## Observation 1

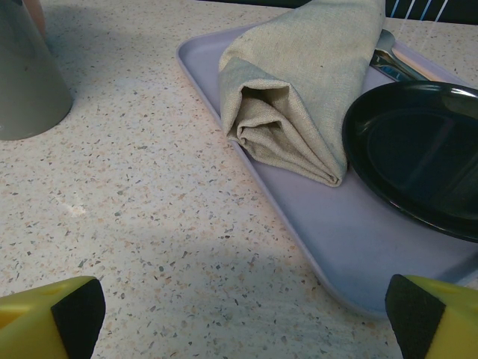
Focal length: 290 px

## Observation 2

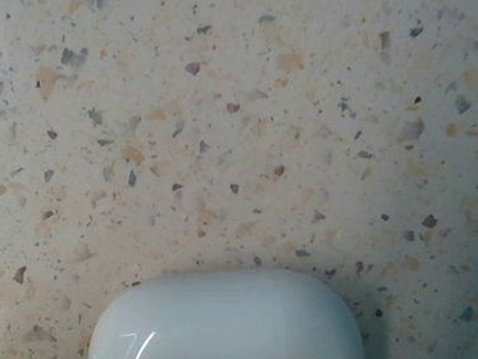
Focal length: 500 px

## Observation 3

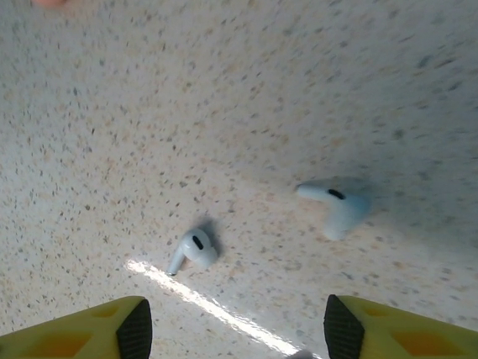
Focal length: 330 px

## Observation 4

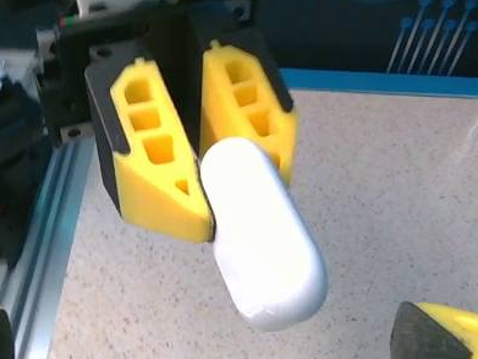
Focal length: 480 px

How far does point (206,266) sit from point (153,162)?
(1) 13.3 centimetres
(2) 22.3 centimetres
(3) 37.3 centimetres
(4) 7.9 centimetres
3
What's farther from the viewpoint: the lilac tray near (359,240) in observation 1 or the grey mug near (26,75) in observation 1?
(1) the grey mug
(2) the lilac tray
1
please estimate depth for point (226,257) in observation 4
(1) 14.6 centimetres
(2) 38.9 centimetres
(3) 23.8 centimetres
1
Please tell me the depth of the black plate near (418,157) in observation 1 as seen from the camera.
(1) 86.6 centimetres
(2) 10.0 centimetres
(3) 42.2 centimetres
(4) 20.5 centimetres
4
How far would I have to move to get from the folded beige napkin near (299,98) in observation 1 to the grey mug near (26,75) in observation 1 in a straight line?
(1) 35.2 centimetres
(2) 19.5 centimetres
2
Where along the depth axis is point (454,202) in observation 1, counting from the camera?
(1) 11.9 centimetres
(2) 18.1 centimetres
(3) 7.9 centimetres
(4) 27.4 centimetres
2
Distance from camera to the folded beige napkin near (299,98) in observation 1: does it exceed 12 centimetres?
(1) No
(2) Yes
2
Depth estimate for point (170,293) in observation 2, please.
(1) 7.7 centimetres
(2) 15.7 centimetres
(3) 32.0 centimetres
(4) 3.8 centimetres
1
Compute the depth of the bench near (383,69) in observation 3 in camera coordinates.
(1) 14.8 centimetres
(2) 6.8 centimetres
1
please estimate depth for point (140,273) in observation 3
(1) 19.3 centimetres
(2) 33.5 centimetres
1
